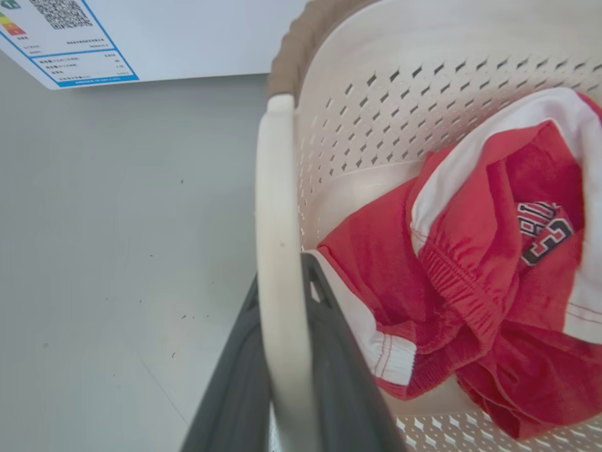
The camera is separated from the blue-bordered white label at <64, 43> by 0.197m.
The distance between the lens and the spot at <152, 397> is 0.226m.
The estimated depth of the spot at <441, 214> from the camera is 0.177m.
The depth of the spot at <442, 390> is 0.206m.
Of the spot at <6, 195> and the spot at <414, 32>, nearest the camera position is the spot at <414, 32>.
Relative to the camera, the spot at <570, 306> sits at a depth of 0.163m.
